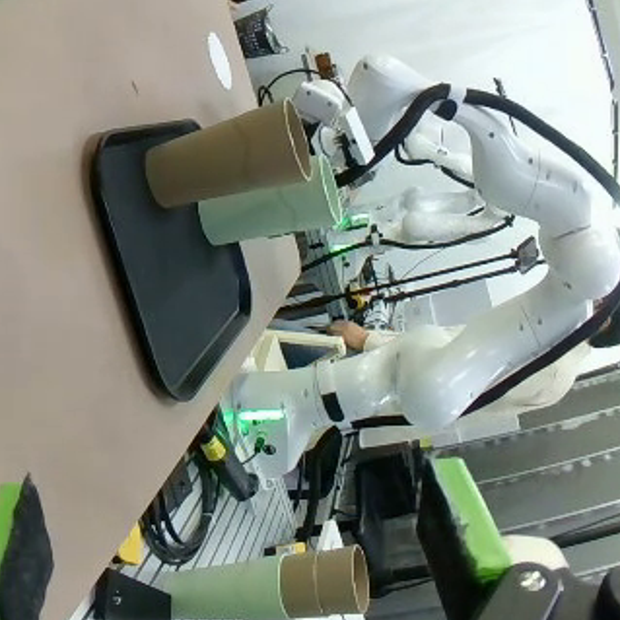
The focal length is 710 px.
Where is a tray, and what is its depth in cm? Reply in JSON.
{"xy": [185, 292], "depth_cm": 73.4}
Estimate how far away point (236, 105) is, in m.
1.131
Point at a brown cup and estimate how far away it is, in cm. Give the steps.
Pixel: (255, 150)
Endpoints: (217, 124), (235, 194)
Span in the image = sqrt((235 - 217)**2 + (194 - 124)**2) = 72 px
True span ~ 7.1 cm
Distance = focal length * true span / span in the image = 710 * 7.1 / 72 = 70.0 cm
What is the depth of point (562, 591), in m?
0.086
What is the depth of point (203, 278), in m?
0.792
